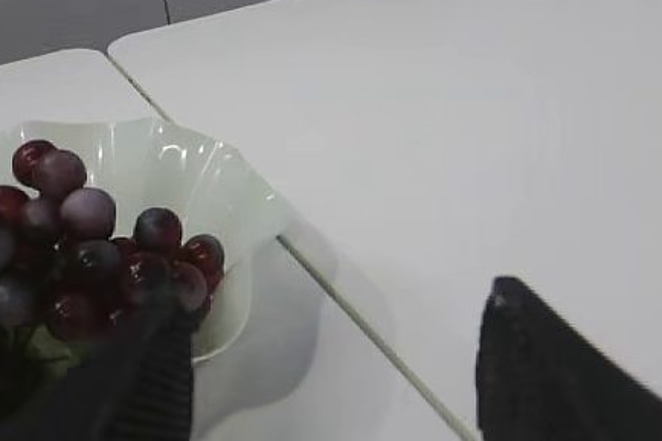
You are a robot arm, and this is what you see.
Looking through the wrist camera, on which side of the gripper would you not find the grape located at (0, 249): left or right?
right
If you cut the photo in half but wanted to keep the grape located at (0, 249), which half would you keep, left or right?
left
